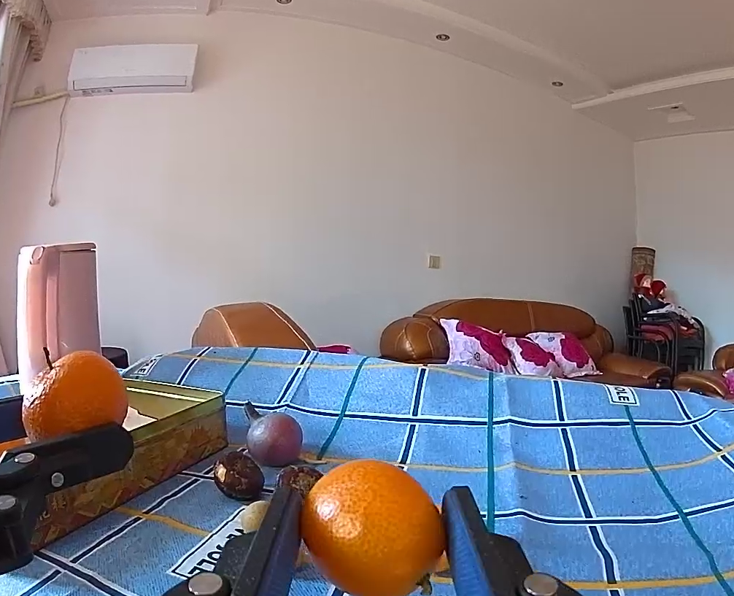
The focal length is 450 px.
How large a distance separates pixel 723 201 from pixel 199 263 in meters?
4.417

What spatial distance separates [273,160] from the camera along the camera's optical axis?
270.6 cm

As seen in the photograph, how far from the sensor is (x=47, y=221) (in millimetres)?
2151

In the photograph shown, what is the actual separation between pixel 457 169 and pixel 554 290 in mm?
1318

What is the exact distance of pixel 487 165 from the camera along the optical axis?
10.960 ft

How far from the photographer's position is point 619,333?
382.4cm

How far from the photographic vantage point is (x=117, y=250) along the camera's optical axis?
2.349 m

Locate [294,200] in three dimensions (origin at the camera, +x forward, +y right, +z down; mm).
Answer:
(2772, -452, -622)

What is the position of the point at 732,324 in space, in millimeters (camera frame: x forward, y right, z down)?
(3032, 3252, 56)

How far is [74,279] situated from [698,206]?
4704mm

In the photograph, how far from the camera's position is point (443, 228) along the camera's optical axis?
319.2 cm

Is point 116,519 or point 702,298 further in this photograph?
point 702,298

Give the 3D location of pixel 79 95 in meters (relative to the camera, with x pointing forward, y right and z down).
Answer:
(2.158, -1.737, -1.349)

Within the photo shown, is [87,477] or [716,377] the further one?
[716,377]

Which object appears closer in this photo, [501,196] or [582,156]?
[501,196]

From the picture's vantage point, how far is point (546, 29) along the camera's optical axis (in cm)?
270.0

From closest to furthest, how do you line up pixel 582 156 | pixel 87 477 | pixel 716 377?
pixel 87 477 < pixel 716 377 < pixel 582 156

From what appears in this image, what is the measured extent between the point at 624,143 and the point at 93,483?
514.8 cm

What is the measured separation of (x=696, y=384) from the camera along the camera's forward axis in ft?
8.356

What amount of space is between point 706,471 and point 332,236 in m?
2.694

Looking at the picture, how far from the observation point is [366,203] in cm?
295.9

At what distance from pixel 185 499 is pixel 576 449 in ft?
1.122

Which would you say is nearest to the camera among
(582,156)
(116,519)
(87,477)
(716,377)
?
(87,477)
